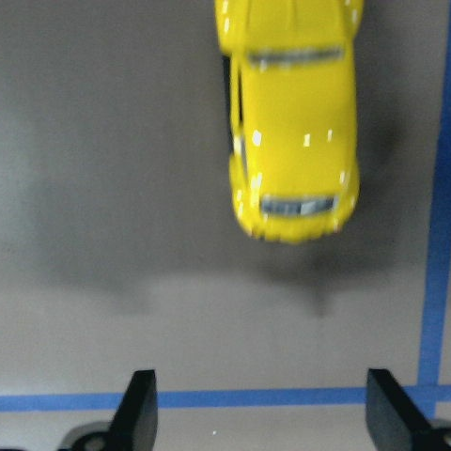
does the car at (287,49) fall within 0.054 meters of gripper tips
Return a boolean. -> False
